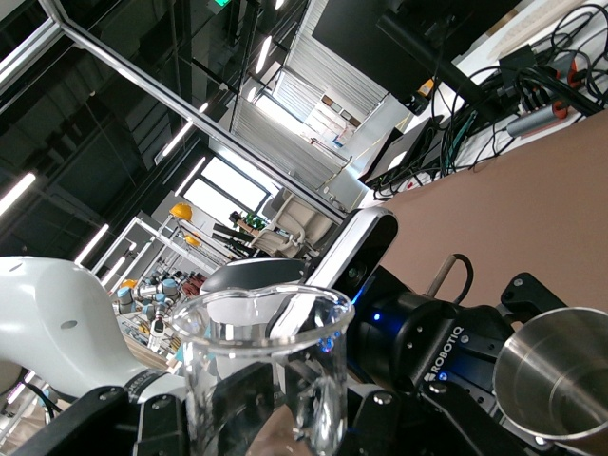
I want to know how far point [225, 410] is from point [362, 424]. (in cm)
From point [225, 410] to point [362, 424] it is 3.7 cm.
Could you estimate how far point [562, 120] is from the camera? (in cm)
The distance from the camera to point [562, 120] is 57.5 cm.
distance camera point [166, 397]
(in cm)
The camera depth at point [166, 397] is 11.2 cm.
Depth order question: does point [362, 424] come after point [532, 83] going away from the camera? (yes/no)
no
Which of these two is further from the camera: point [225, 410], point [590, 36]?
Of point [225, 410] and point [590, 36], the one with the larger depth is point [590, 36].
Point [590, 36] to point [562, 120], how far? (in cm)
Measured point to point, point [590, 36] and point [562, 120] are 21.3 cm apart.
